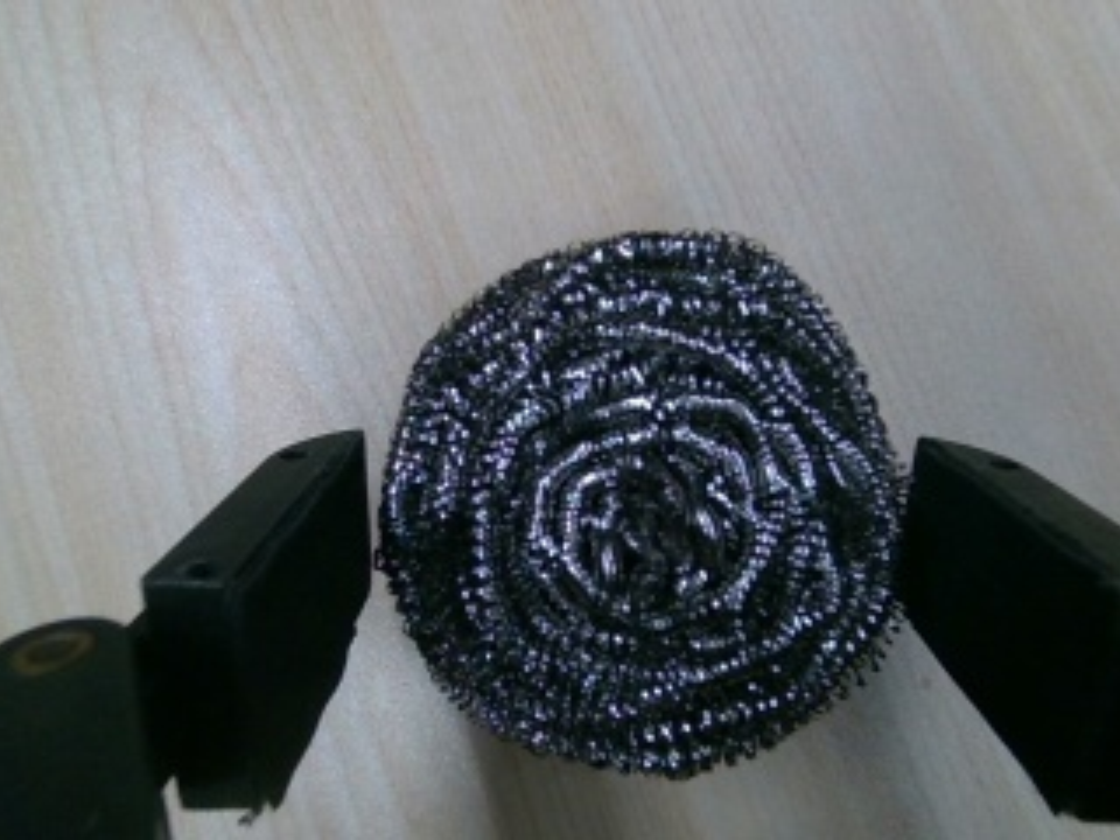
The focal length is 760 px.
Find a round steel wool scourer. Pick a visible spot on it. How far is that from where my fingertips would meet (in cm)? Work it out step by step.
Where the fingertips would meet: pixel (619, 463), depth ≈ 11.2 cm
Round steel wool scourer: pixel (638, 505), depth ≈ 7.6 cm
Ahead = object depth - fingertip depth = 7.6 - 11.2 = -3.6 cm
Right of the fingertips ≈ -0.1 cm
Down from the fingertips ≈ 0.2 cm
Straight-line distance = √(ahead² + right² + down²) = √((-3.6)² + (-0.1)² + 0.2²) = 3.6 cm
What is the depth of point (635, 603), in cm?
7.5
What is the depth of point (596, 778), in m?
0.112
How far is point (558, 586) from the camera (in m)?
0.077
